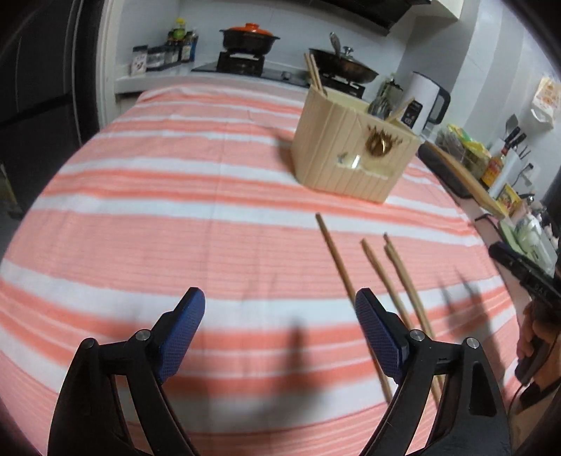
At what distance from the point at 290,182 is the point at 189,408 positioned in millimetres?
275

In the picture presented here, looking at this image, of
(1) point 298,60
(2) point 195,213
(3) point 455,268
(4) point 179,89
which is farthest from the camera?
(1) point 298,60

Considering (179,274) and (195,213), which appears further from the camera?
(195,213)

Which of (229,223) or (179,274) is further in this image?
(229,223)

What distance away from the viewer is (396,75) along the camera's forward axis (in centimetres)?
90.0

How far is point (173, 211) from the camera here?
0.681 feet

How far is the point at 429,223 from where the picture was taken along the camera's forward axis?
32.7 centimetres

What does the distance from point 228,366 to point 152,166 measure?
25.5 centimetres

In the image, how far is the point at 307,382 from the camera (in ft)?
0.430

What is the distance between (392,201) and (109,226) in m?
0.405

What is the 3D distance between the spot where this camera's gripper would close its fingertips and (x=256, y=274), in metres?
0.058

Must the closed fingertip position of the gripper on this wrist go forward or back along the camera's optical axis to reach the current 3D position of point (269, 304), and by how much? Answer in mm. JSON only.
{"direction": "forward", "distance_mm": 38}

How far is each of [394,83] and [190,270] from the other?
1.316 m

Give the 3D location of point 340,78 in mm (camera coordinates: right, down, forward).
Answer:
(266, -651, 724)

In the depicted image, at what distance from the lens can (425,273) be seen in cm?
23.8

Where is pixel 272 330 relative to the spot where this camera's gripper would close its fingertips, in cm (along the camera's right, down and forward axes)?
(-0.4, 4.1, 2.4)

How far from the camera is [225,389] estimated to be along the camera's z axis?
0.379 ft

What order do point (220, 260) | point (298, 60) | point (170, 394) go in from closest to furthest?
point (170, 394) < point (220, 260) < point (298, 60)

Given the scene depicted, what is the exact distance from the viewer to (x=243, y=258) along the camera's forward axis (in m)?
0.193

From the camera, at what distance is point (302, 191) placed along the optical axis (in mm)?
281

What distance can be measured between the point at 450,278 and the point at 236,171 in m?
0.352

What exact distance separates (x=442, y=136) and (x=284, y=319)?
1.041 metres

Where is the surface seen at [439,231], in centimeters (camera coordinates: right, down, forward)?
(30.0, -0.1, 32.1)

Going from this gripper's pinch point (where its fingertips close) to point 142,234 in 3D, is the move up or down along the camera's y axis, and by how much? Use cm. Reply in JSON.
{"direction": "up", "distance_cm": 3.2}

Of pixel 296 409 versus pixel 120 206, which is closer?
pixel 296 409

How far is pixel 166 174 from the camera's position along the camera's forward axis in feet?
0.791

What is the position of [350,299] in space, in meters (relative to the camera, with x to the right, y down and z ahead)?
(0.068, 0.063, 0.189)
